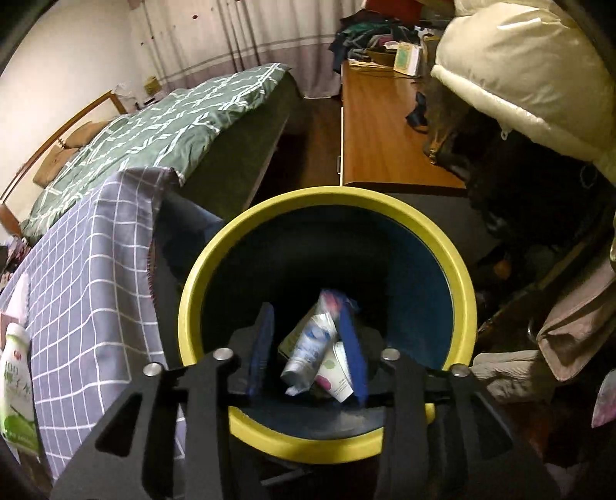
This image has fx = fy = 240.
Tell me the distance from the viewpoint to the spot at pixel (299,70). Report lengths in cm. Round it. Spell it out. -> two hundred three centimetres
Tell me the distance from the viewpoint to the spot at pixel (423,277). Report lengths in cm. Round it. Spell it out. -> twenty centimetres
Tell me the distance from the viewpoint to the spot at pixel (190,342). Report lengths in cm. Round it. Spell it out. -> fifteen centimetres
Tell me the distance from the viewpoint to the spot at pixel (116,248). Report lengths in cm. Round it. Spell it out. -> seventeen centimetres
